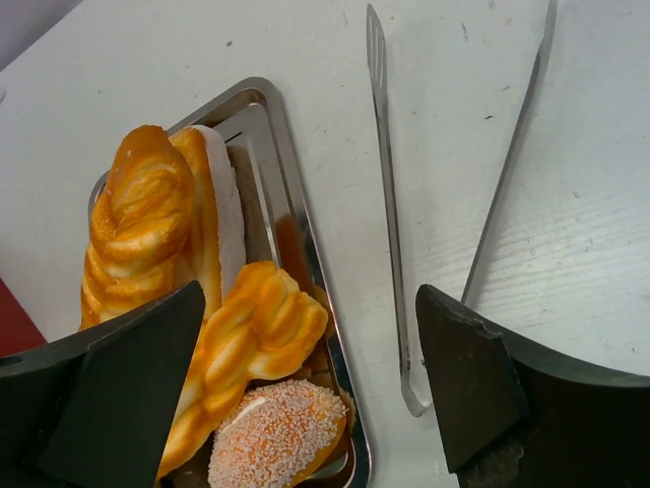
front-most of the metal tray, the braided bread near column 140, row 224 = The braided bread.
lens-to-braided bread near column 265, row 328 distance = 26.2 centimetres.
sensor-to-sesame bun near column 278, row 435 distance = 24.0 centimetres.
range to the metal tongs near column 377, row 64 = 30.7 centimetres.
